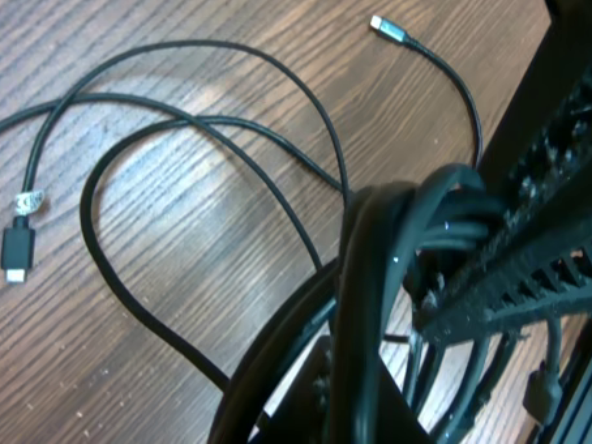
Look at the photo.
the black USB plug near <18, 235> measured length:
35 millimeters.
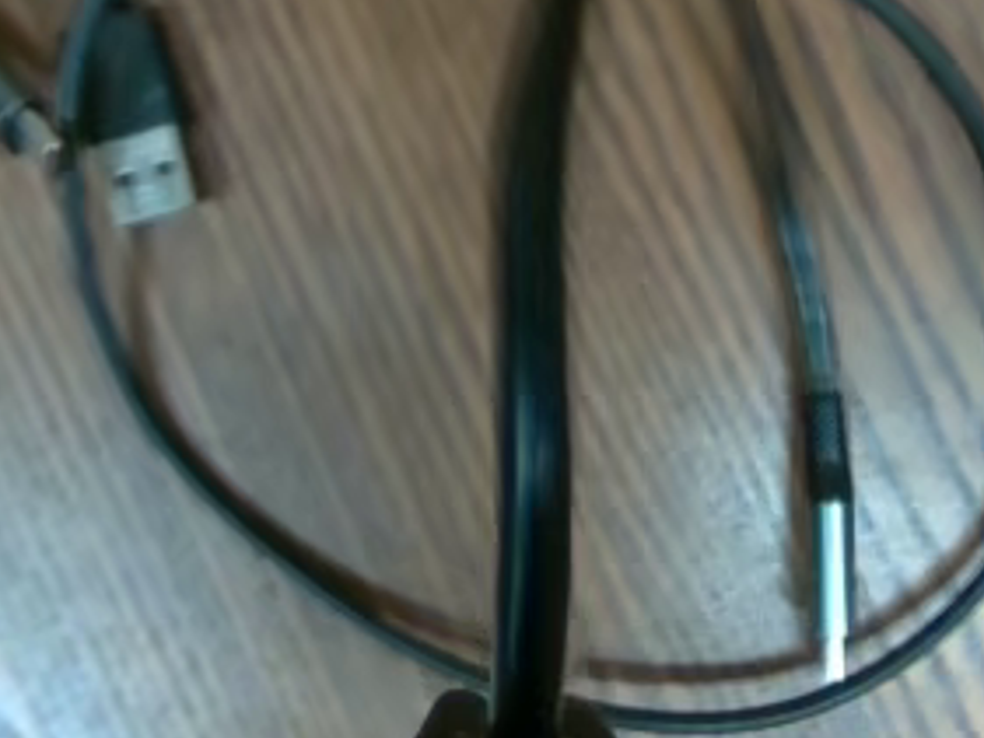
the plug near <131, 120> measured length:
32 millimeters.
